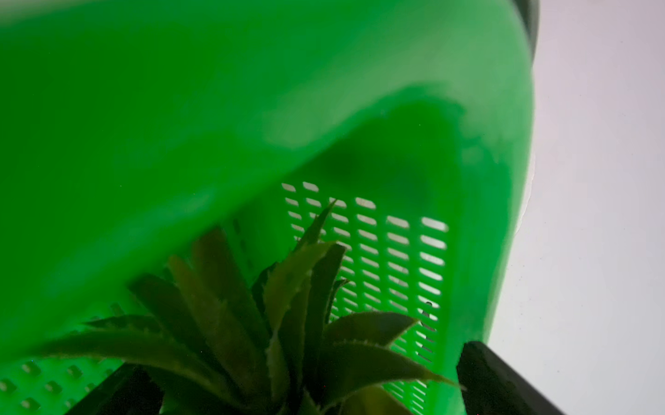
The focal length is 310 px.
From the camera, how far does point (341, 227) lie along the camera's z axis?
0.456 feet

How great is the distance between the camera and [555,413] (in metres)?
0.07

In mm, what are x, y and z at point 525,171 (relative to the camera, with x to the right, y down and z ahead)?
(55, -10, 93)

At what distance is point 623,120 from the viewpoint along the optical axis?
0.24 m

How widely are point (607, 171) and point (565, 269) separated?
8.4 cm

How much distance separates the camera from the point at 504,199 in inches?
3.64

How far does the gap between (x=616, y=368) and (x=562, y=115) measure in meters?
0.20

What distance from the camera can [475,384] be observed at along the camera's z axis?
9.5 centimetres

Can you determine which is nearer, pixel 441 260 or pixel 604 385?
pixel 441 260

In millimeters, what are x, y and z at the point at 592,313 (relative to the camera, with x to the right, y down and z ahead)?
(216, 81, 283)

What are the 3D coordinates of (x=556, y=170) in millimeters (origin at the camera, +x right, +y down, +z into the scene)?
(186, -30, 272)

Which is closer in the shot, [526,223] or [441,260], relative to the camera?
[441,260]

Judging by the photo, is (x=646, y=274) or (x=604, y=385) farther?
(x=604, y=385)

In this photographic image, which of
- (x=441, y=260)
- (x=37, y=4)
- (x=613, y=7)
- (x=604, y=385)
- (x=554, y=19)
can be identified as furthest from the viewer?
(x=604, y=385)

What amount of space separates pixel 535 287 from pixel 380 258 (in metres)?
0.24

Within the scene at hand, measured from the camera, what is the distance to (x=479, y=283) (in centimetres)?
11.4

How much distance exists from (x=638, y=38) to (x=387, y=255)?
0.845 ft

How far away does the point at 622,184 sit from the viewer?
249mm

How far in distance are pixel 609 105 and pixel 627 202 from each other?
70 millimetres

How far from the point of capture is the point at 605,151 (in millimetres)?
251

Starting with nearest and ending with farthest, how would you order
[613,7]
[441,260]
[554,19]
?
1. [441,260]
2. [613,7]
3. [554,19]

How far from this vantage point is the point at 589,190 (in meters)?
0.26

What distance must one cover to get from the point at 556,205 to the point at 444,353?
204 mm
